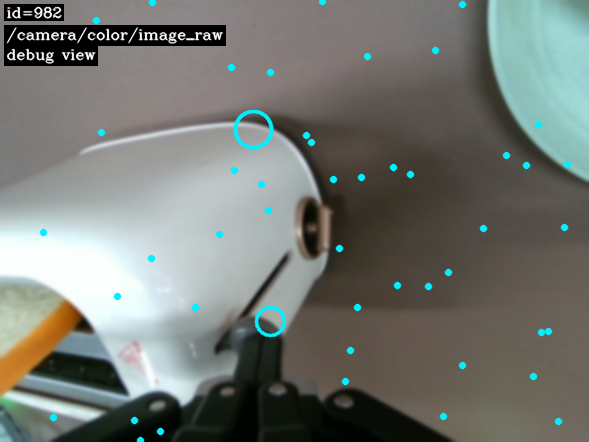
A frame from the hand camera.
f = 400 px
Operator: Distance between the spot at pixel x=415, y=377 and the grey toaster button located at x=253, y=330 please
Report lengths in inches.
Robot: Approx. 9 inches.
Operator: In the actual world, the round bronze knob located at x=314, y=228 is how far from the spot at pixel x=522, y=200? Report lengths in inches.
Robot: Approx. 5 inches.
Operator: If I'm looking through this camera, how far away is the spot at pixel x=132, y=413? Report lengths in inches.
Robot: Approx. 4 inches.
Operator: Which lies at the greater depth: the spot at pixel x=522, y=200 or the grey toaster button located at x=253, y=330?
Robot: The spot at pixel x=522, y=200.
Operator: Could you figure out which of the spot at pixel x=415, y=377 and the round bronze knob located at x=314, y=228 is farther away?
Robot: The spot at pixel x=415, y=377.
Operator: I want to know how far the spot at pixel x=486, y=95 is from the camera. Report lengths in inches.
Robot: Approx. 9 inches.
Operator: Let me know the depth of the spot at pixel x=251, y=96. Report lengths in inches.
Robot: Approx. 11 inches.
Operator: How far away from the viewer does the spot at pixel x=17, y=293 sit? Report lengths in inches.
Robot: Approx. 8 inches.
